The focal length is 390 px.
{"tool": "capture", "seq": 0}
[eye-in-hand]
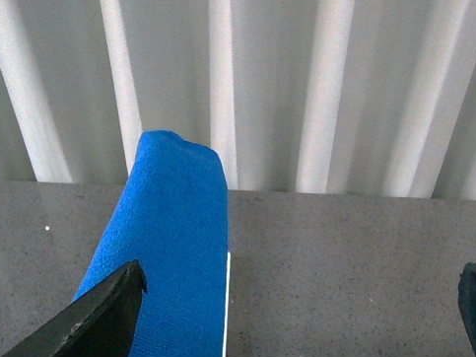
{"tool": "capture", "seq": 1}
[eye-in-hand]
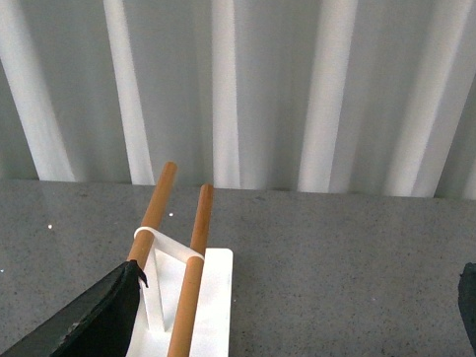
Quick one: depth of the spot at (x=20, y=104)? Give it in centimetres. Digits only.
61.0
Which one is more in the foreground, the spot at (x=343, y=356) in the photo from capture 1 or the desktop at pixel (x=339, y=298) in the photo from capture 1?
spot at (x=343, y=356) in the photo from capture 1
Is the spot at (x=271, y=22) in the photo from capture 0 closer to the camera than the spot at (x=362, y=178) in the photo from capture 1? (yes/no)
Yes
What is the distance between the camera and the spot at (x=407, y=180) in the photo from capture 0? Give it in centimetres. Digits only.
63.4
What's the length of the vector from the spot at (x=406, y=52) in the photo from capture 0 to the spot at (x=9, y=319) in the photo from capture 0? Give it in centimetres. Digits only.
60.5
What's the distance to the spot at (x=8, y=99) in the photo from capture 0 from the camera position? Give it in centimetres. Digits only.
63.4
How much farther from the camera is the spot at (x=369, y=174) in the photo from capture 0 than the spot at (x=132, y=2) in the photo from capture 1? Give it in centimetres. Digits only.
15.7
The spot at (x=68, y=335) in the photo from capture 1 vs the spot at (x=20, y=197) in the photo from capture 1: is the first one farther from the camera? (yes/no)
No
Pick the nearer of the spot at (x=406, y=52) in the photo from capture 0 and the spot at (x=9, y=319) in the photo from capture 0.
spot at (x=9, y=319) in the photo from capture 0
